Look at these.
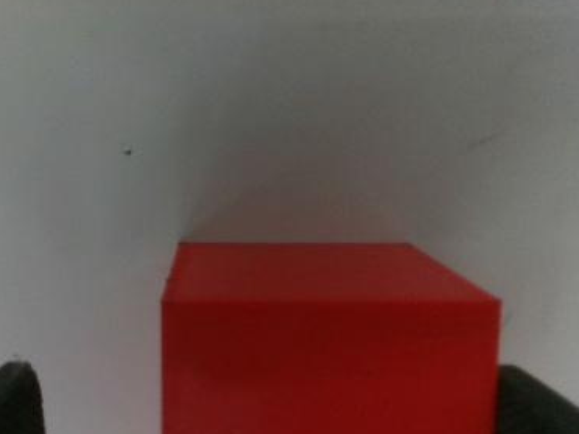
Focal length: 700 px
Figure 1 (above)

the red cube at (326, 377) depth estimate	10.9 cm.
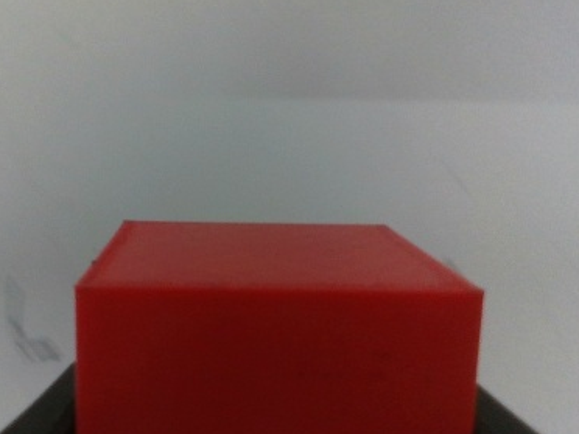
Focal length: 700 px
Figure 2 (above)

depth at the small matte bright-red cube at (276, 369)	9.2 cm.
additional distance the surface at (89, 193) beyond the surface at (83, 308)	14.8 cm.
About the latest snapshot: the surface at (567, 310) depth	25.7 cm.
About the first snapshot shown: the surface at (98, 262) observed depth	15.9 cm.
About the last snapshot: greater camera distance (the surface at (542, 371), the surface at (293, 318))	The surface at (542, 371).
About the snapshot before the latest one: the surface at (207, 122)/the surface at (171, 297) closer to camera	The surface at (171, 297).
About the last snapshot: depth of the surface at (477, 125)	25.4 cm.
